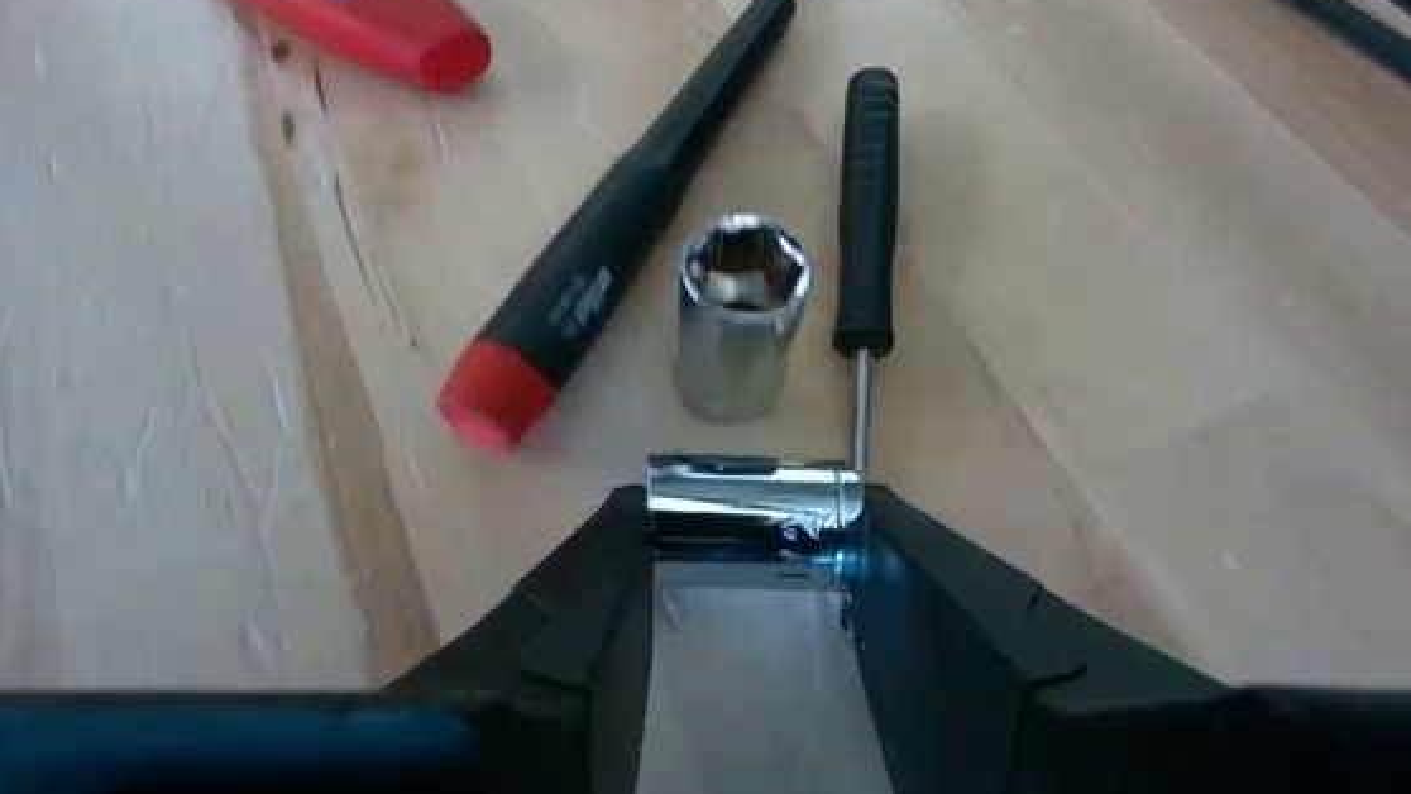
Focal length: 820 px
Can you estimate how wide the shiny chrome cylindrical socket at (747,264) actually is? Tell me briefly. Maybe 1.5 cm.
If I drew a straight line from the black screwdriver at (522,355) to the shiny chrome cylindrical socket at (747,264), how long would it be? Tell me briefly. Close to 3.2 cm.
